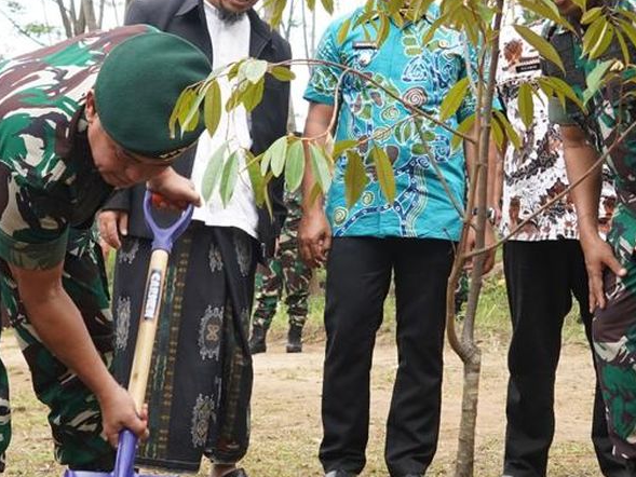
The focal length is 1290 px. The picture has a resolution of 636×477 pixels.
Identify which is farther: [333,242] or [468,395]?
[333,242]

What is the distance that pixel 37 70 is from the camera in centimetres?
314

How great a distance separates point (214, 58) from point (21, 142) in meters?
1.81

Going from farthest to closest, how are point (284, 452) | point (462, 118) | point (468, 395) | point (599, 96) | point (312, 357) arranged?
1. point (312, 357)
2. point (284, 452)
3. point (462, 118)
4. point (599, 96)
5. point (468, 395)

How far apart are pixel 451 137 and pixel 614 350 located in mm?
958

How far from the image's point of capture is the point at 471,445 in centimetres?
245

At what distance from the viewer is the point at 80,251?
11.7ft

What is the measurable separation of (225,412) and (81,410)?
100 centimetres

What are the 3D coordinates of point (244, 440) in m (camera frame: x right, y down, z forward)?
(-0.26, 0.71, 4.54)

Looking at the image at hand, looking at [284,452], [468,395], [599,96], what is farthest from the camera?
[284,452]

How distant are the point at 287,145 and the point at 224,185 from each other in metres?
0.12

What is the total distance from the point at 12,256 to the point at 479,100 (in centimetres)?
122

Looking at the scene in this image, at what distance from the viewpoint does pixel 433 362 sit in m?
4.51

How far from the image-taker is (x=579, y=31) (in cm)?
381

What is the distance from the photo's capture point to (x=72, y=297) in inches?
140

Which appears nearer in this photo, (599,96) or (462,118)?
(599,96)

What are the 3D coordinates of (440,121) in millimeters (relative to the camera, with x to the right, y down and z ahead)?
(237, -227, 2490)

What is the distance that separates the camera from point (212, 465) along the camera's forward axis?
4797 mm

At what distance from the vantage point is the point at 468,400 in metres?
2.44

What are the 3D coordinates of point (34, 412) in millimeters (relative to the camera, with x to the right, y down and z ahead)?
(-1595, 979, 7245)

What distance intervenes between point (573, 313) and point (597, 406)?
8.26 m

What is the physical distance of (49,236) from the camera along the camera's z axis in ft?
9.89

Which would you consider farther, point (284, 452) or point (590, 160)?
point (284, 452)
